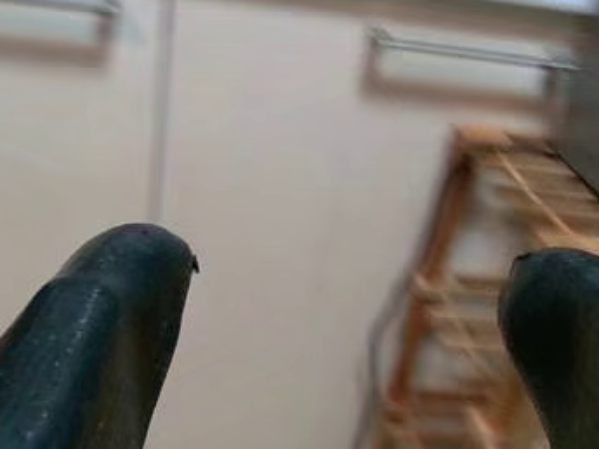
From the camera, how far is the point at <344, 94>? Roughly is fine.
662 mm

Is distance camera to the point at <561, 169> smaller than 1000 mm?
Yes

Estimate how far from the lens the point at <131, 32> is. Roughly is fine.
613 mm

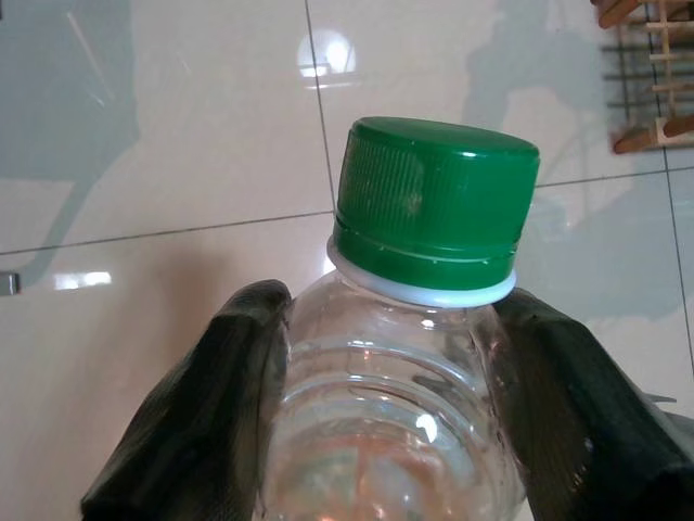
From the camera, how far is the point at <362, 126>? Roughly is fine.
68 mm

Is distance camera to the point at <457, 364> smaller than 40 mm?
No

Estimate how far from the lens the point at <239, 78> is. Roughly is fine.
648 mm

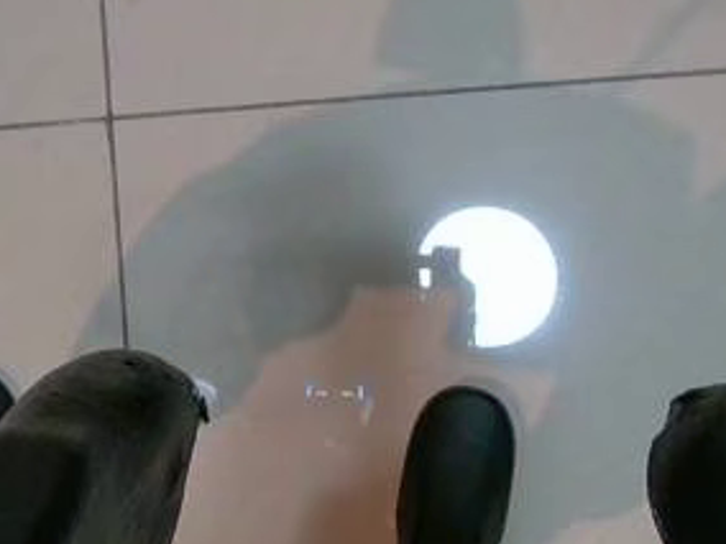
From the camera, how far is the point at <305, 210>? Roughly is fine.
673 mm

Is distance camera to the point at <377, 215> smaller than 300 mm?
No

Estimate how far from the lens the point at <443, 384> is. Roughly is fine.
669 mm

